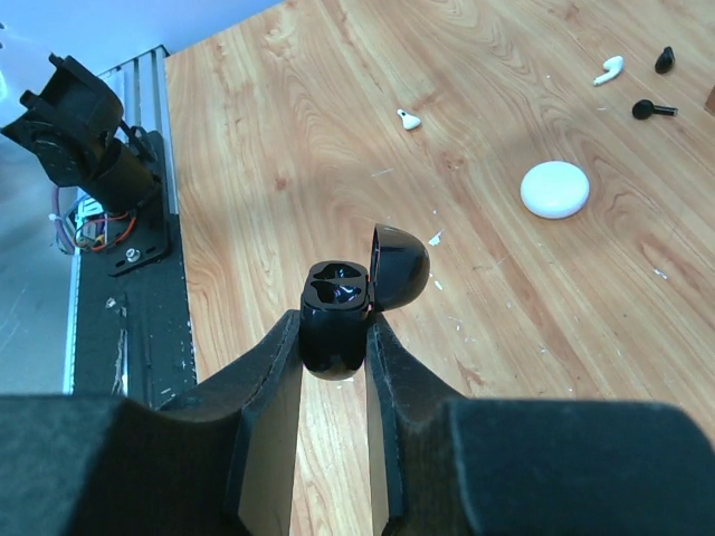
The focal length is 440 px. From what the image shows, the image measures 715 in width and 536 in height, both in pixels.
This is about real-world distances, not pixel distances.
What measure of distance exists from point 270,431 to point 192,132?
1.695ft

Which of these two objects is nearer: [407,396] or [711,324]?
[407,396]

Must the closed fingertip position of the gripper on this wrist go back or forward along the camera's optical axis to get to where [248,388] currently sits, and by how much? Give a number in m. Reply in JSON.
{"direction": "back", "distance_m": 0.067}

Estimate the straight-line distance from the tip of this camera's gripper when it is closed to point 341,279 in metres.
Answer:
0.02

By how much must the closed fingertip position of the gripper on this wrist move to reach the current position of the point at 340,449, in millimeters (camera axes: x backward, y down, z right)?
(-149, 107, -3)

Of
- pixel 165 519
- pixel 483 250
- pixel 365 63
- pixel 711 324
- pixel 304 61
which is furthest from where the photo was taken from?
pixel 304 61

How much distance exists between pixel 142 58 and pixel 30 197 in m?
0.27

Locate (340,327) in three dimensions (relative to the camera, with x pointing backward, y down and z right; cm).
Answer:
(-12.3, 1.8, -0.4)

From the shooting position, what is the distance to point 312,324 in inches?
4.90

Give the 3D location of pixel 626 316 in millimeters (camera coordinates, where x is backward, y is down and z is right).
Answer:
(-289, 35, 183)

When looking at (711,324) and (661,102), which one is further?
(661,102)

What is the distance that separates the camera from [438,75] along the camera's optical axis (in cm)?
45.7

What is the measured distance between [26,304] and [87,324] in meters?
0.10

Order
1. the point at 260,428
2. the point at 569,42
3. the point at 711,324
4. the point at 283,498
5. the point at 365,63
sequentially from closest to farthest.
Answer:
the point at 260,428, the point at 283,498, the point at 711,324, the point at 569,42, the point at 365,63

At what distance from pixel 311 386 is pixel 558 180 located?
245 millimetres

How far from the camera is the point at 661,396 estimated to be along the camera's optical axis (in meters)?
0.26

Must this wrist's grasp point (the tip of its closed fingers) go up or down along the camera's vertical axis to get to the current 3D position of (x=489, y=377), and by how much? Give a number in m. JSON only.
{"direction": "down", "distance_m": 0.057}

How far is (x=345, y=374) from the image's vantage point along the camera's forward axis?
5.12 inches

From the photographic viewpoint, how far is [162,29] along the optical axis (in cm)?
64.0

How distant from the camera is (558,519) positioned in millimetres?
29

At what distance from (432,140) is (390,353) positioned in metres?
0.35

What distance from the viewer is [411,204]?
0.38m

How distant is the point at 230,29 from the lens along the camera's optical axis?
2.060 feet

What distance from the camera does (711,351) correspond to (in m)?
0.27

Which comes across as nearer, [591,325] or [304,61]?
[591,325]

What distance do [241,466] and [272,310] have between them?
0.31 meters

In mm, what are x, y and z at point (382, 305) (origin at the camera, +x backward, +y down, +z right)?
(-124, 11, 8)
